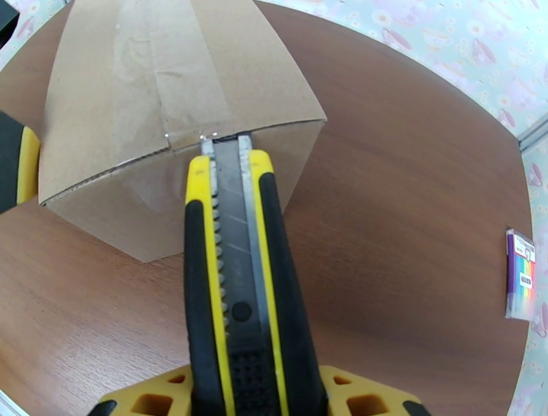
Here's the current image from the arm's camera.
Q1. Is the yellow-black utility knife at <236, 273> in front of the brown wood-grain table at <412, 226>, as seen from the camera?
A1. Yes

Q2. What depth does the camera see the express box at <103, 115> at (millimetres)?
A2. 101

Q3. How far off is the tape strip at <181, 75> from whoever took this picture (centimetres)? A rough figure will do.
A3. 11

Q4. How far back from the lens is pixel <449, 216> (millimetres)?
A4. 309

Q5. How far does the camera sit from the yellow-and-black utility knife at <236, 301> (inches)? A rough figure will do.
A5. 3

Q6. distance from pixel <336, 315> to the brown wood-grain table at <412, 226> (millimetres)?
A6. 136

